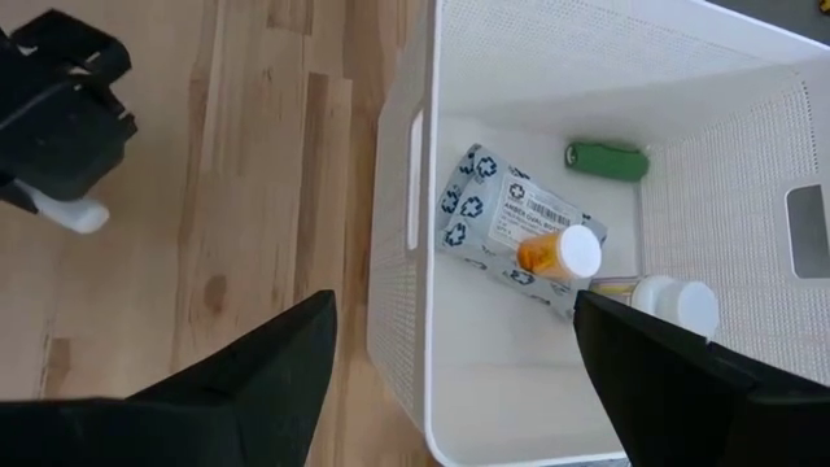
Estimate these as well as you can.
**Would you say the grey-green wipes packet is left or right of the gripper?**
Right.

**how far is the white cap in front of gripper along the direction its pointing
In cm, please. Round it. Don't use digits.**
Twenty-three centimetres.

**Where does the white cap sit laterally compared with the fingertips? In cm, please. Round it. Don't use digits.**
Ten centimetres right.

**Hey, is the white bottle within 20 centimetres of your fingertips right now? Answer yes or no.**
No.

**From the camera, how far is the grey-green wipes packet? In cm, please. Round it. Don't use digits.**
Forty-one centimetres.

